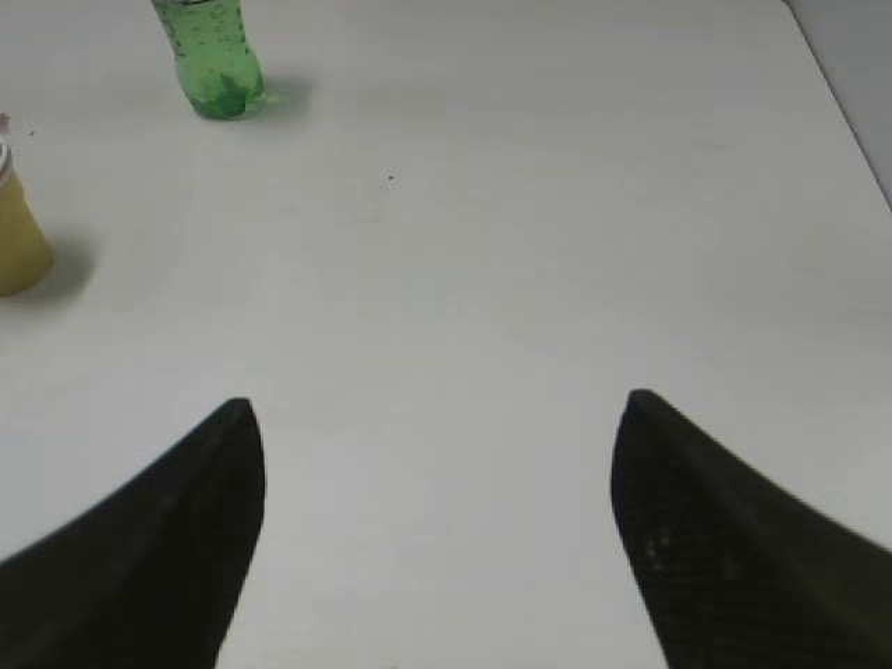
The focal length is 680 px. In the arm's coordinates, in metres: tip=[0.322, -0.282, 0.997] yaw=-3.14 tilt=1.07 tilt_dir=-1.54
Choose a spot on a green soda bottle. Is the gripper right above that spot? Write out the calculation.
Green soda bottle: pixel (211, 57)
Where the gripper would land: below the image
Offset right in the image ≈ -0.159 m
Offset up in the image ≈ 0.373 m
Image right, in the arm's axes = (cos(yaw), sin(yaw)) = (cos(-3.14), sin(-3.14)) = (-1.000, -0.002)
Image up, in the arm's axes = (-sin(yaw), cos(yaw)) = (0.002, -1.000)
Move = offset right × image right + offset up × image up = -0.159 × (-1.000, -0.002) + 0.373 × (0.002, -1.000) = (0.160, -0.373) m
Goal = tip + move = (0.322, -0.282) + (0.160, -0.373) = (0.482, -0.655) m
Length of the move = √(0.160² + (-0.373)²) = 0.406 m
Lined up (within 0.02 m)? 0.406 ≥ 0.02, so no
